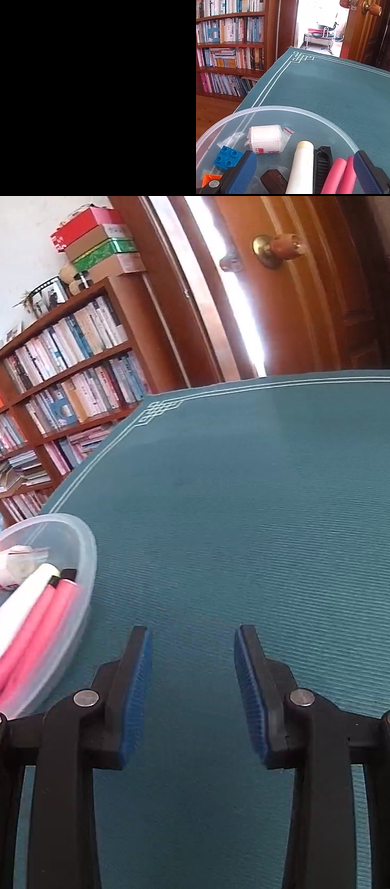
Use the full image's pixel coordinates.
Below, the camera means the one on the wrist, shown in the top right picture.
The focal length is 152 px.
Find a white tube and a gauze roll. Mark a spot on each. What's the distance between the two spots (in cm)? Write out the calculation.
White tube: at (299, 180), depth: about 14.8 cm
Gauze roll: at (267, 139), depth: about 18.2 cm
Difference across the image: about 5.6 cm
Depth difference = 18.2 - 14.8 = 3.4 cm
Distance = sqrt(difference across the image^2 + depth difference^2) = sqrt(5.6^2 + 3.4^2) = 6.6 cm
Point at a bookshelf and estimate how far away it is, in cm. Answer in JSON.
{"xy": [221, 42], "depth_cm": 105.2}
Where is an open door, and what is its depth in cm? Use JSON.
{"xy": [367, 5], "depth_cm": 46.6}
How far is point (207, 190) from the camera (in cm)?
6.1
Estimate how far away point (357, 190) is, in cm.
15.2
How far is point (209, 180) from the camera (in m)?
0.141
